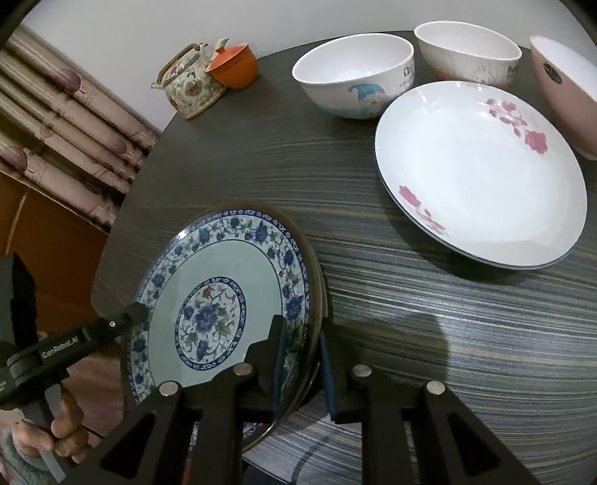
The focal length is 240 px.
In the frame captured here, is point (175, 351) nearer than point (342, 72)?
Yes

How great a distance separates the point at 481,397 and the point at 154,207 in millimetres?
419

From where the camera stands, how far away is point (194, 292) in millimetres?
180

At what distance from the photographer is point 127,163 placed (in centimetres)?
72.0

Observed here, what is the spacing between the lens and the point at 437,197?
14.1 cm

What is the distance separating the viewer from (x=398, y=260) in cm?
14.5

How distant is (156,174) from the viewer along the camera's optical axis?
0.367 m

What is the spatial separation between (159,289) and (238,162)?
16.0 centimetres

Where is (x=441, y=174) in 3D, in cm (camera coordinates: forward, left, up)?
(14.7, -10.2, 5.1)

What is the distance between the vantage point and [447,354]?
109mm

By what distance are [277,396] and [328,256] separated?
113 millimetres

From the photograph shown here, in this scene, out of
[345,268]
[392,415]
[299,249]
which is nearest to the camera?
[392,415]

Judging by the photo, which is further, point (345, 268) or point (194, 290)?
point (194, 290)

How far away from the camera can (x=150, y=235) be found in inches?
11.32

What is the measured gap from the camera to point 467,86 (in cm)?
14.2

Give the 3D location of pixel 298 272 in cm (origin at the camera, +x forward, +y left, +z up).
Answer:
(12.9, 0.0, -1.6)

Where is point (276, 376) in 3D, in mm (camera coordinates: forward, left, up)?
(69, 7, -43)

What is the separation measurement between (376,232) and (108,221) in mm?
929

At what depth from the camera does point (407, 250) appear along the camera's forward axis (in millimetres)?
145

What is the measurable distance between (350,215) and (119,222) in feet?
1.430

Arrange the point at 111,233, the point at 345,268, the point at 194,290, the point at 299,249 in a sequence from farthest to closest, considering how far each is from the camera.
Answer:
the point at 111,233 > the point at 194,290 > the point at 345,268 > the point at 299,249

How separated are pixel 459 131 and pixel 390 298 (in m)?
0.149

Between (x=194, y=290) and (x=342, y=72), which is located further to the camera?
(x=342, y=72)
